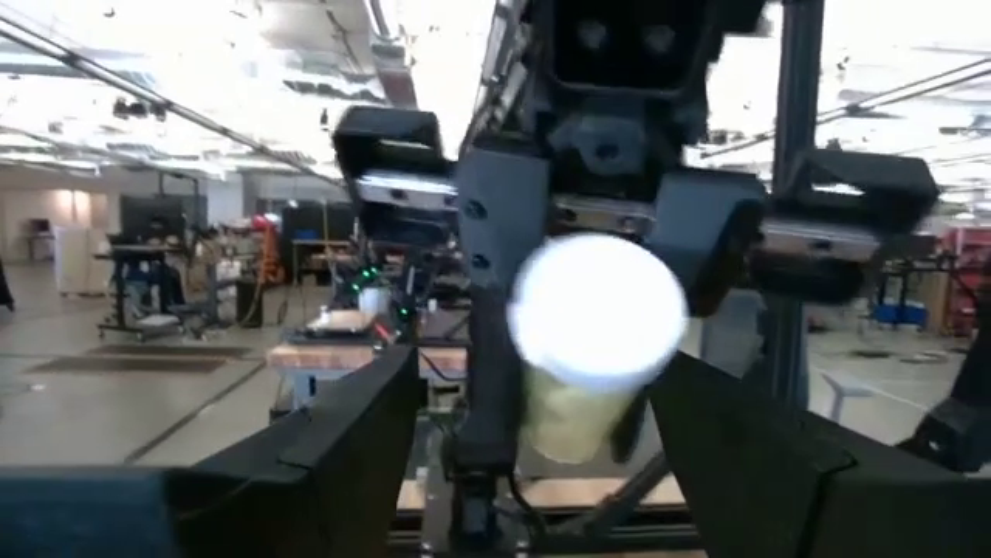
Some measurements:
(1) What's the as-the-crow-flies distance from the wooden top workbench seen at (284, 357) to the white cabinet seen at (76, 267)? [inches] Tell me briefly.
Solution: My estimate is 213.2 in.
